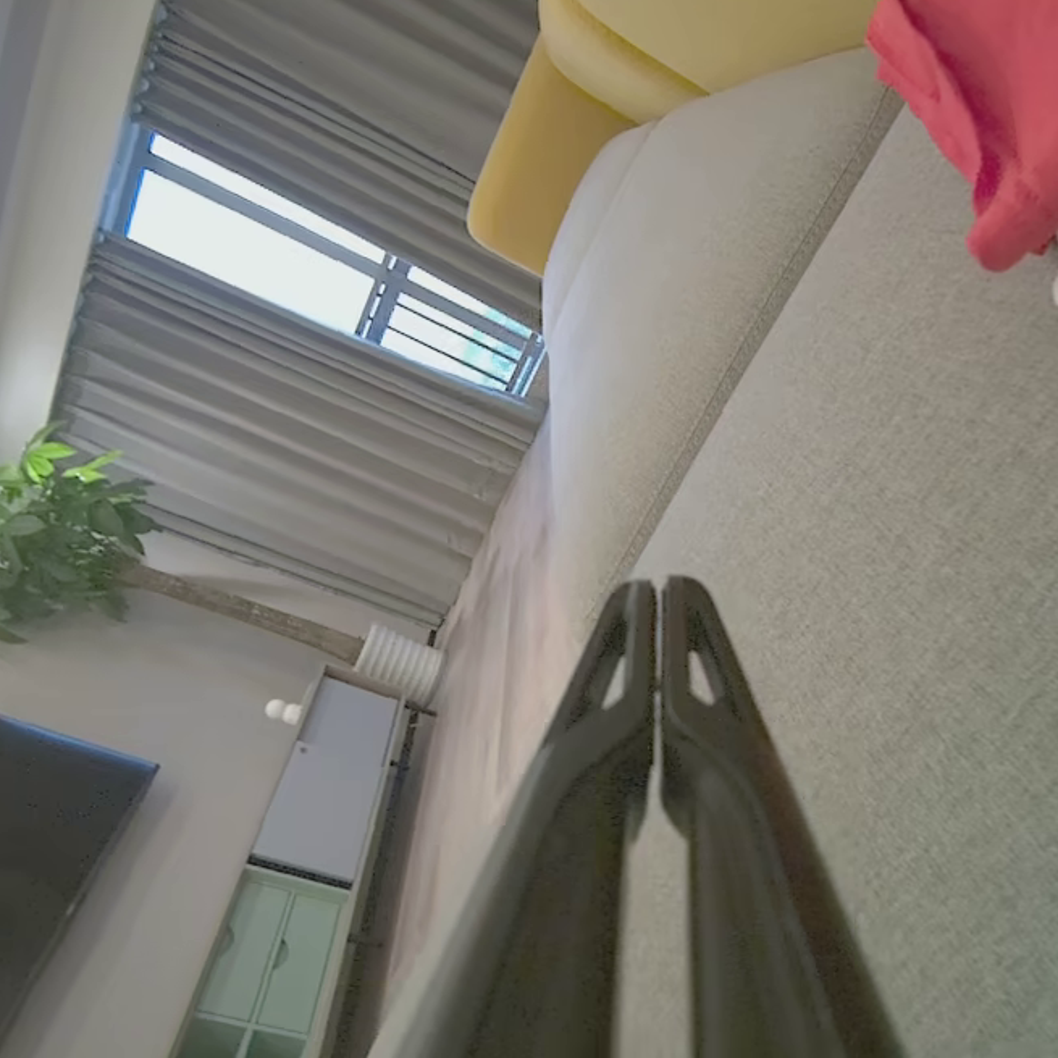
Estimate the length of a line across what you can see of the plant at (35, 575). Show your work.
Physical size ≈ 77.1 cm
Opposite edges: (9, 644), (81, 455)
Size in pixels = √((81 − 9)² + (644 − 455)²) = 202 px
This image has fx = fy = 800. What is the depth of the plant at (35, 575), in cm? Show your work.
Depth = focal length × physical size ÷ size in pixels = 800 × 77.1 ÷ 202 = 305.3 cm
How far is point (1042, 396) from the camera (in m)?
0.201
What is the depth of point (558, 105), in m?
2.454
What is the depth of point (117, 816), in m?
2.472
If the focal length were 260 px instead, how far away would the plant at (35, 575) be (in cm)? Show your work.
Depth = focal length × physical size ÷ size in pixels = 260 × 77.1 ÷ 202 = 99.2 cm
